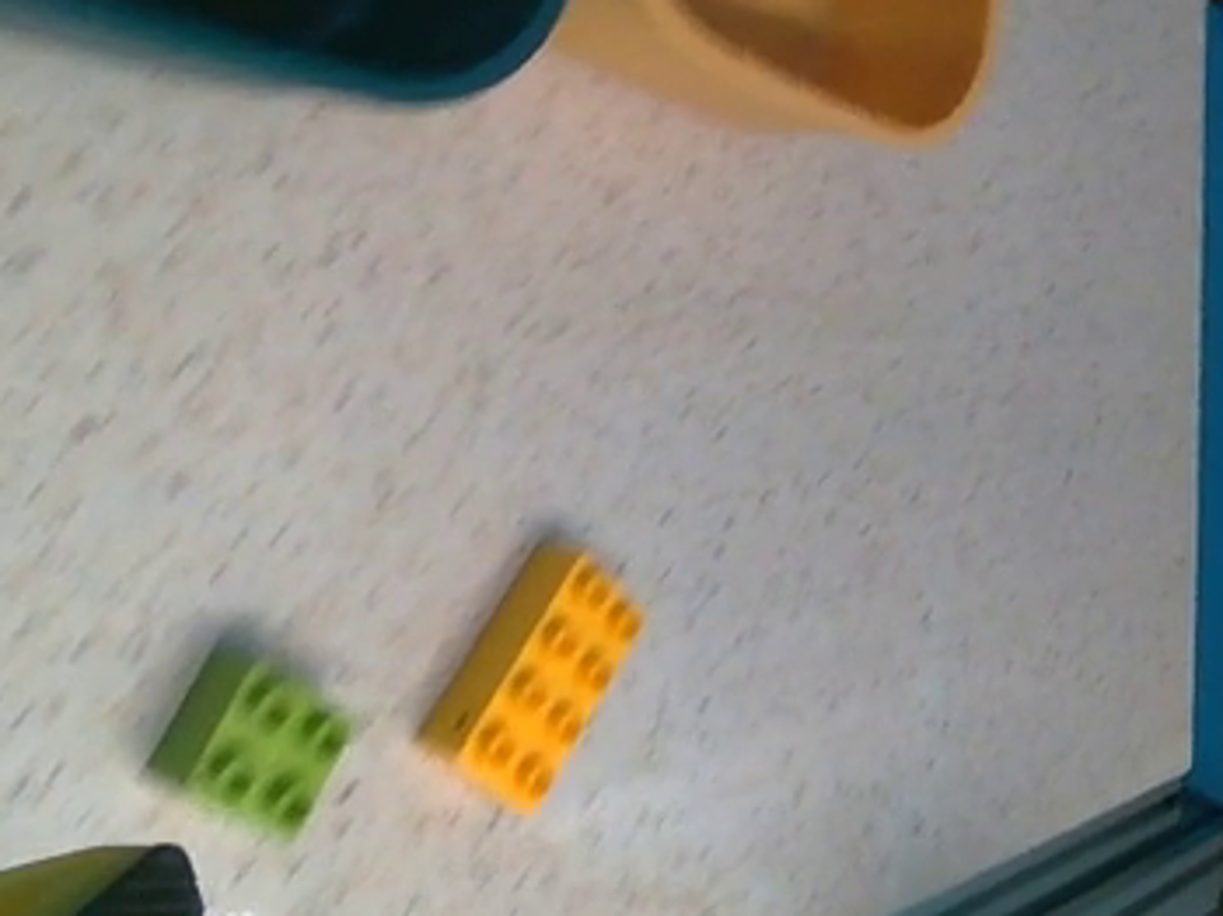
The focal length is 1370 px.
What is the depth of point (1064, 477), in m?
0.58
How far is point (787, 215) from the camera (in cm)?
44.5
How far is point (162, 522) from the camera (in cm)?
29.9
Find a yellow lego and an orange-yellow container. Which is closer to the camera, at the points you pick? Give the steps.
Yellow lego: pixel (522, 700), depth ~ 34.4 cm
Orange-yellow container: pixel (822, 12), depth ~ 44.3 cm
Depths: 34.4 < 44.3
Closer to the camera: yellow lego
